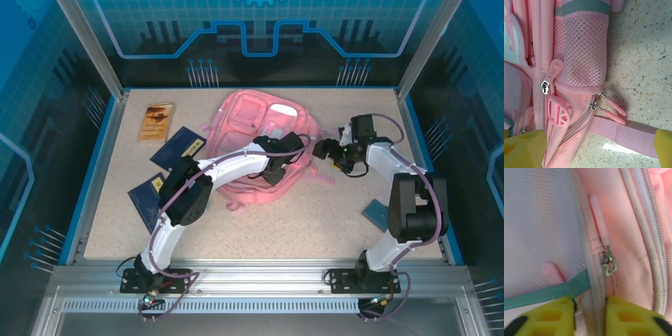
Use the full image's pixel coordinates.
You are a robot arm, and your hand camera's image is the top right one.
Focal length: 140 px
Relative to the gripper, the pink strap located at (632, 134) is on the right.
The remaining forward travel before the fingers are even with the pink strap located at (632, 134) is 0.05 metres.
